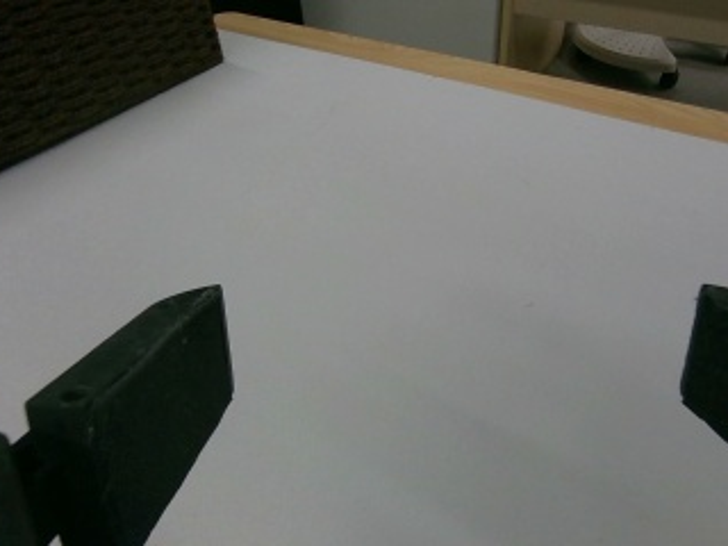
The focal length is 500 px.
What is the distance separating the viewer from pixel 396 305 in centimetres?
26.8

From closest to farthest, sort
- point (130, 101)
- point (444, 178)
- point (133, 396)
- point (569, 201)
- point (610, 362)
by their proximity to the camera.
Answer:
point (133, 396) → point (610, 362) → point (569, 201) → point (444, 178) → point (130, 101)

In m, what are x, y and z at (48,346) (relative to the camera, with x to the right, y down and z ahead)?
(-0.165, 0.039, 0.276)

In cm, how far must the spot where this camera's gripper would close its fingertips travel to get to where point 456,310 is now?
15.3

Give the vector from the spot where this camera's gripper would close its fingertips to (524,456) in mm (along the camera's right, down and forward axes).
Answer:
(48, 70, 90)

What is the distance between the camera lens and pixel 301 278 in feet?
0.956

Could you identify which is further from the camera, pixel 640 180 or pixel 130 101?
pixel 130 101

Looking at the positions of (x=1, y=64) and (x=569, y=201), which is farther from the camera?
(x=1, y=64)

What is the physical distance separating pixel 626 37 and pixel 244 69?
1.629 m

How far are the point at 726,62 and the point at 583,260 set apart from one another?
1983 mm

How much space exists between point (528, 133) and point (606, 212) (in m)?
0.107

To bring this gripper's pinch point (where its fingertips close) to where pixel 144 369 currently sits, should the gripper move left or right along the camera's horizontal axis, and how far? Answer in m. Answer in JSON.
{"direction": "left", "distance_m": 0.049}

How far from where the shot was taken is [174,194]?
36.7 centimetres

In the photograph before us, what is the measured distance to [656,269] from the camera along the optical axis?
0.865 ft

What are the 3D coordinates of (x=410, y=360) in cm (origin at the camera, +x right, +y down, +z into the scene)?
(2.3, 4.3, 24.3)

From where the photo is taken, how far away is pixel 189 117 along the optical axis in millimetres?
451

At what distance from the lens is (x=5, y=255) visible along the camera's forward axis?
1.102ft

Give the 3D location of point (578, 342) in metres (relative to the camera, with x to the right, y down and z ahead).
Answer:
(0.107, 0.035, 0.237)

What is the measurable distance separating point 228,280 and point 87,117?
0.828 ft

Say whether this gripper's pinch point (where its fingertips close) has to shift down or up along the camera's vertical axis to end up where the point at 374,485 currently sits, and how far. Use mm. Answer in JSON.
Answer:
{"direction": "down", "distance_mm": 80}

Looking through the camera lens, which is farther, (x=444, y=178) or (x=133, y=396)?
(x=444, y=178)

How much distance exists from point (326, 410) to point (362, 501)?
0.045 meters

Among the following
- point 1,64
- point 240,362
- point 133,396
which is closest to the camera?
point 133,396

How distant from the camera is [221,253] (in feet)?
1.031

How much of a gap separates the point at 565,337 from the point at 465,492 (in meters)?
0.094

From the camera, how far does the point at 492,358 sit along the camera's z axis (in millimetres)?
237

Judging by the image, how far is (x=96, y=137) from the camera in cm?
43.9
